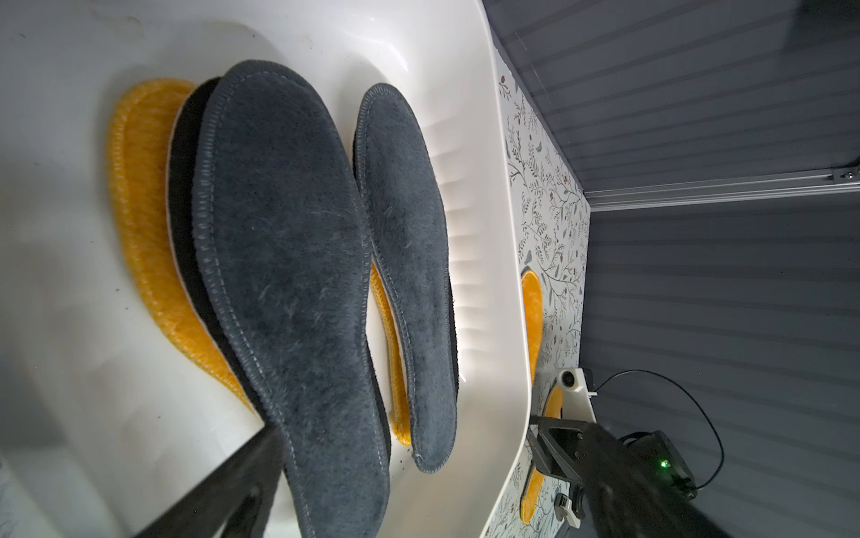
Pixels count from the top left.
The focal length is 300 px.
The up/down offset of the orange-yellow insole seen at (148,107) from the tool axis, in the tool frame, is 3in up.
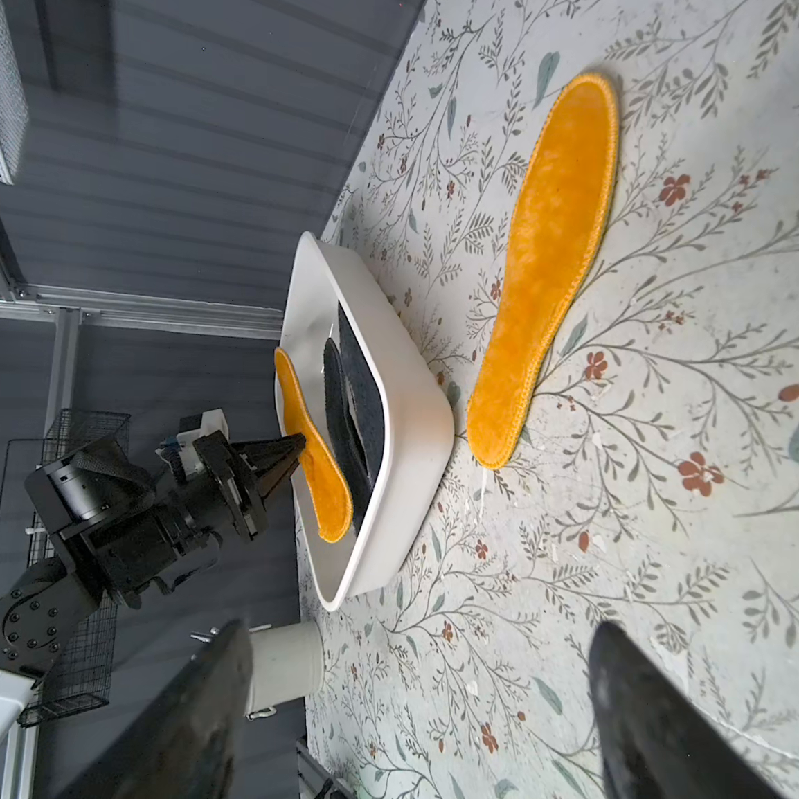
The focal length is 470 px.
The up/down offset of the orange-yellow insole seen at (562,207) from the tool axis, in the tool frame, is 2in up.
